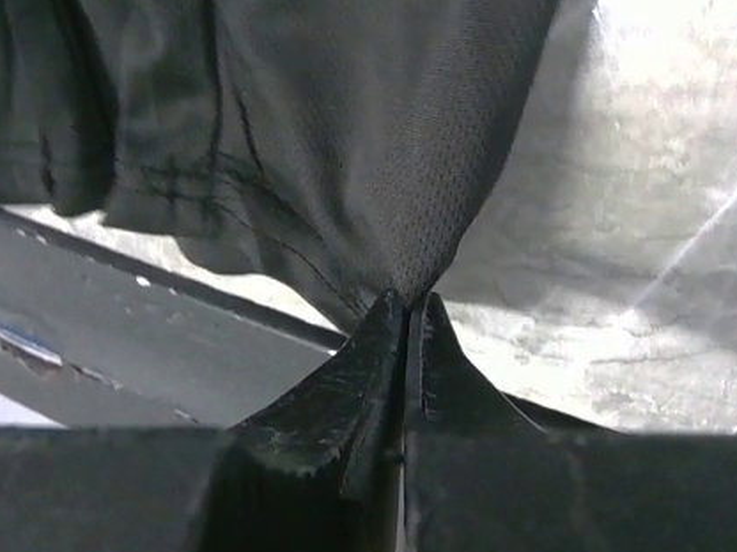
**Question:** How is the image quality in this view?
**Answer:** Slightly grainy and soft, with bright patches.

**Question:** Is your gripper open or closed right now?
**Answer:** My gripper is closed, with its tips pinching the dark fabric.

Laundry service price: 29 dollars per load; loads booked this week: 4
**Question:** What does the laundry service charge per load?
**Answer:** The laundry service charges 29 dollars per load.

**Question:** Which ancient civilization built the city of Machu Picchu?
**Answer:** Machu Picchu was built by the Inca.

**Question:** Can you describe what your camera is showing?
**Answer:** Dark gripper jaws are pinching the edge of a piece of dark mesh-textured fabric above a pale, scuffed surface with a grey strip along one side.

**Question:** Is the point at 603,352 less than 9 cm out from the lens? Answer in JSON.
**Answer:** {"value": false}

